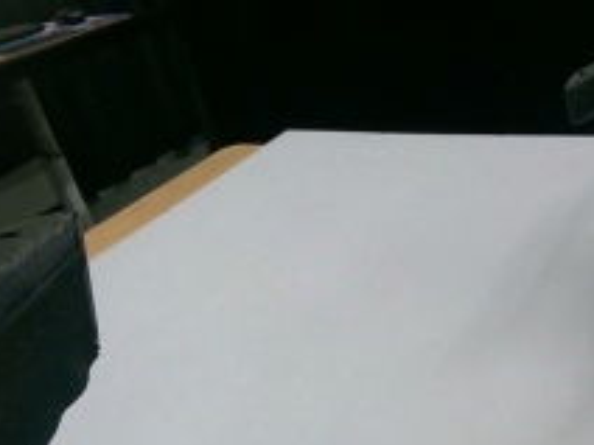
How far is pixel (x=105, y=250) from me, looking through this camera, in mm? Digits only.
571
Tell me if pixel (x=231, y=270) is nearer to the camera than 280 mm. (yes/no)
no
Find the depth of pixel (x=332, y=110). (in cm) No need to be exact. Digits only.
154
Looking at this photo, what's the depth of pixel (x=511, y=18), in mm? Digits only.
1090
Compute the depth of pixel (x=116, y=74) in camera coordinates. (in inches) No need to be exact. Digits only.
97
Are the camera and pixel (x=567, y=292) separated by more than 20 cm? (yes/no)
yes
